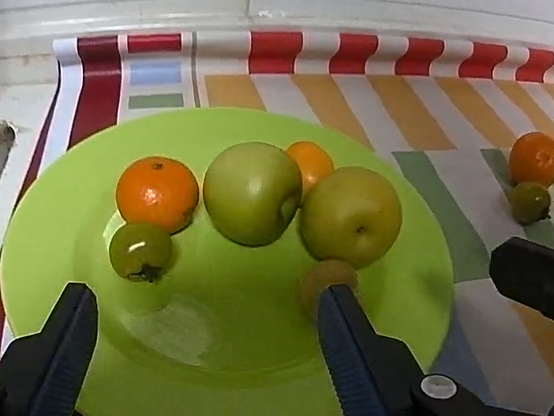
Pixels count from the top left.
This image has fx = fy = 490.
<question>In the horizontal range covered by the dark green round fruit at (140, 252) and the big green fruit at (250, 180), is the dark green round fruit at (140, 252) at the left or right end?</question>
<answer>Left</answer>
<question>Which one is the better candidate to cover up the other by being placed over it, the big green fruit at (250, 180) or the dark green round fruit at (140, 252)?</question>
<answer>The big green fruit</answer>
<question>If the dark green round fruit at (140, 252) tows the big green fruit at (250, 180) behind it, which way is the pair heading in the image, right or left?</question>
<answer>Left</answer>
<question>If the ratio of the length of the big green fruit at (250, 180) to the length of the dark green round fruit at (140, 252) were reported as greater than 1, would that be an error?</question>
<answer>No</answer>
